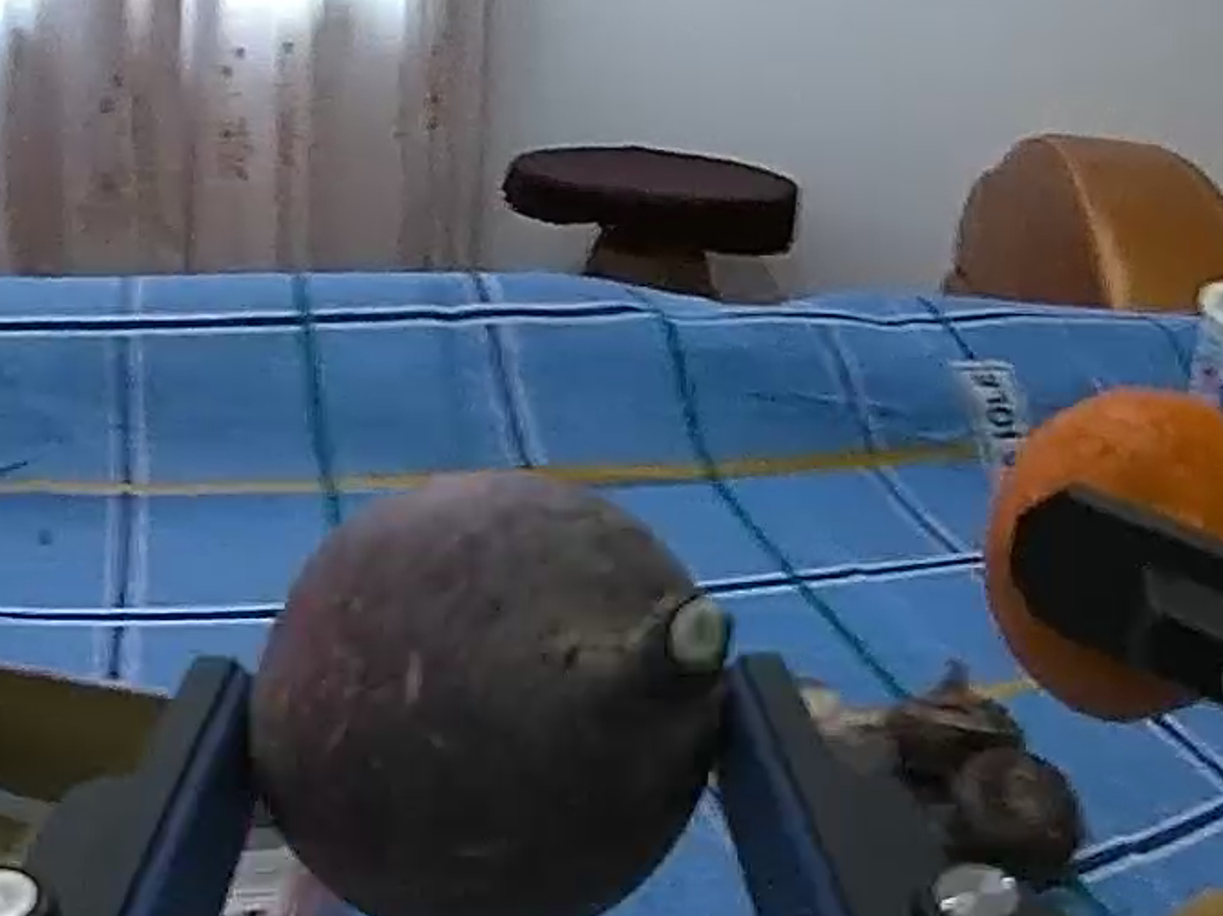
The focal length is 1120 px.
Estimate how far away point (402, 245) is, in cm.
234.3
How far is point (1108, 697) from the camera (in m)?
0.132
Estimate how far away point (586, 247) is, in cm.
246.9
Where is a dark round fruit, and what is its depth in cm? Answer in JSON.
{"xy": [493, 670], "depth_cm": 9.6}
